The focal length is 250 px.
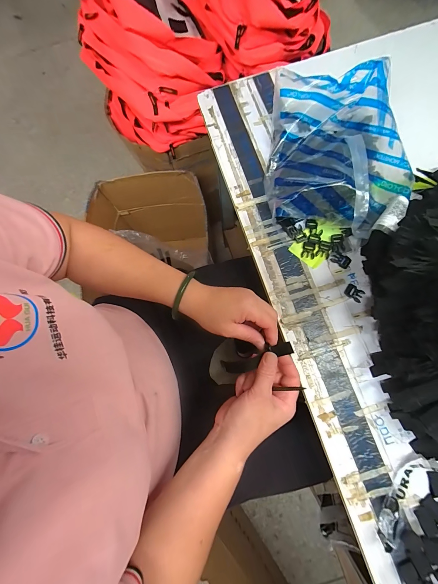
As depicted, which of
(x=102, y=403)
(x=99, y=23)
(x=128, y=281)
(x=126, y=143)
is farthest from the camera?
(x=126, y=143)

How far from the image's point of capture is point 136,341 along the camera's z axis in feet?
1.253

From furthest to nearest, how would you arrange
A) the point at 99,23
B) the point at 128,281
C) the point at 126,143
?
the point at 126,143
the point at 99,23
the point at 128,281

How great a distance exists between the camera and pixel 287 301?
1.419 ft

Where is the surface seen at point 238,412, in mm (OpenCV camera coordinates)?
(22, 138, 290)

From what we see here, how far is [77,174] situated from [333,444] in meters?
1.914

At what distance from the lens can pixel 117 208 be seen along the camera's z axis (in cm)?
103.2

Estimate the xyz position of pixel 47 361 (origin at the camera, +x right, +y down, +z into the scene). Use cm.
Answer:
(-13.7, 5.5, 20.1)

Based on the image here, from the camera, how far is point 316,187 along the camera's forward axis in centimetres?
40.0

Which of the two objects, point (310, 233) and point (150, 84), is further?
point (150, 84)

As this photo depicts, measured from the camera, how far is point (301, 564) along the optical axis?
3.293 feet

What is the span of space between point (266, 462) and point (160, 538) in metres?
0.234

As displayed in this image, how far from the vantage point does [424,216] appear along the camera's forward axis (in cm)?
32.2

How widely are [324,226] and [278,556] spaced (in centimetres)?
127.5

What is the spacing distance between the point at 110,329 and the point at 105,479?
0.135 m

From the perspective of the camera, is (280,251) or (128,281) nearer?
(128,281)

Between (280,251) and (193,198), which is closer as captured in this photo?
(280,251)

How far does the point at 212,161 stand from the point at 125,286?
80.4cm

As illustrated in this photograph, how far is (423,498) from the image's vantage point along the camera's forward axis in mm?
352

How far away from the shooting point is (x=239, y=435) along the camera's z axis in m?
0.277

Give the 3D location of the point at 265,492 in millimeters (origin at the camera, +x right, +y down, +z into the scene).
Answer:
(82, 359, 451)

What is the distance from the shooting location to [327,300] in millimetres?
428

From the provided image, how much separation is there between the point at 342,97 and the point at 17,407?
0.609m
